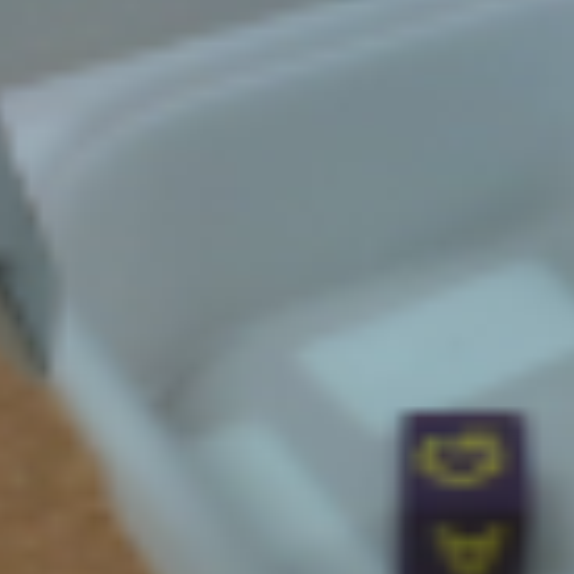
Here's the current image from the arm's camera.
**What's the length of the vector from point (368,268) to the purple block at (467,467)? (Unit: cm) Return JSON.**
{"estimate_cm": 13}

**Which is the far one, point (343,205) or the purple block at (467,467)? Return JSON.**
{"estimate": "point (343,205)"}

**Estimate depth: point (368,268). (Unit: cm) Return JSON.**
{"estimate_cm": 45}

**Could you estimate how far point (293,230) is from the camera? (Unit: cm) Return JSON.**
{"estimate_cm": 42}

**What distance separates point (343,205) from point (455,118)? (Unit: cm) Return JSON.**
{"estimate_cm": 5}

**Is it the case that point (455,118) lies farther from the camera than point (193,567)? Return JSON.**
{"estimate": true}

